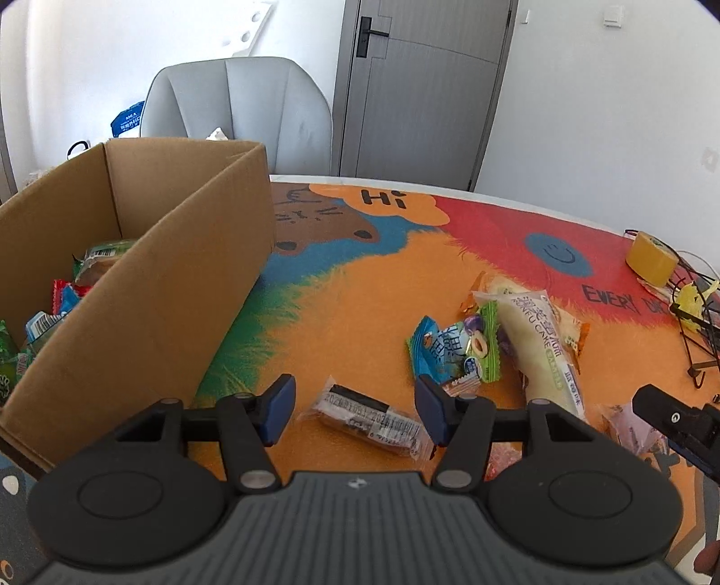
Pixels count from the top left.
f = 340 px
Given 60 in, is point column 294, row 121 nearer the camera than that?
Yes

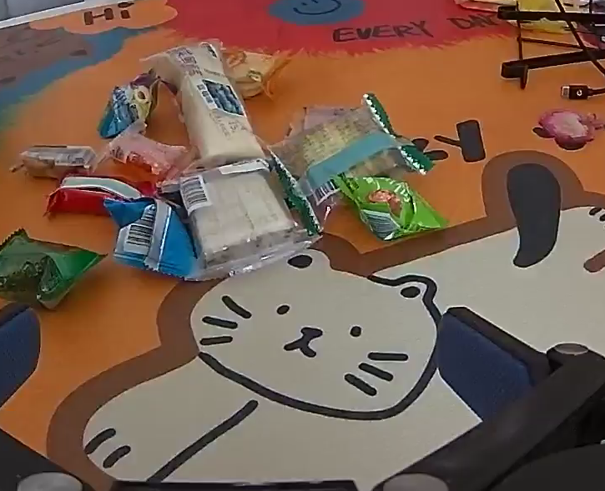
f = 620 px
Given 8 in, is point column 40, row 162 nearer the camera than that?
No

